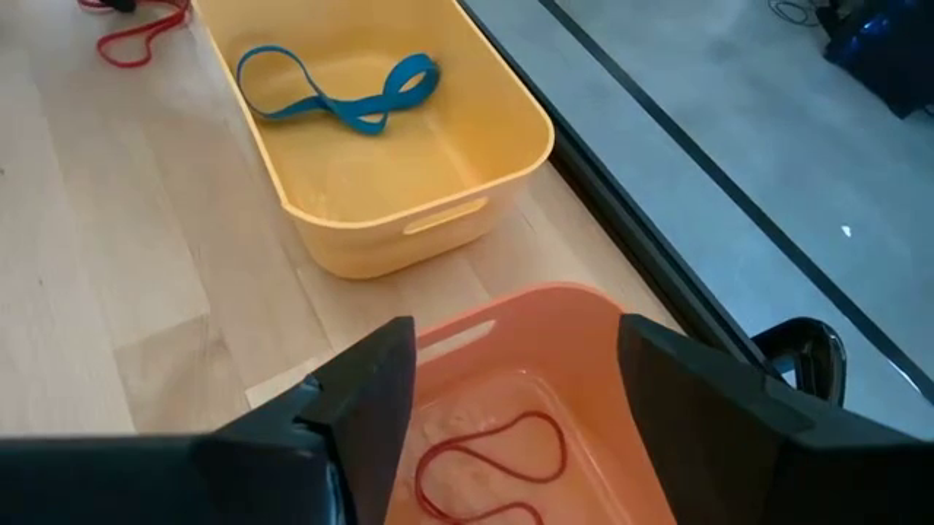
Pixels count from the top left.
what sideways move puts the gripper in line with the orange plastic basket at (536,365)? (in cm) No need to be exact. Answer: 3 centimetres to the right
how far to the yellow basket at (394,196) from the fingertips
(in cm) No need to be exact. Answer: about 21 centimetres
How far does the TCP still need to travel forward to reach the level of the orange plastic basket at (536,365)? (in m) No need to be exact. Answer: about 0.12 metres
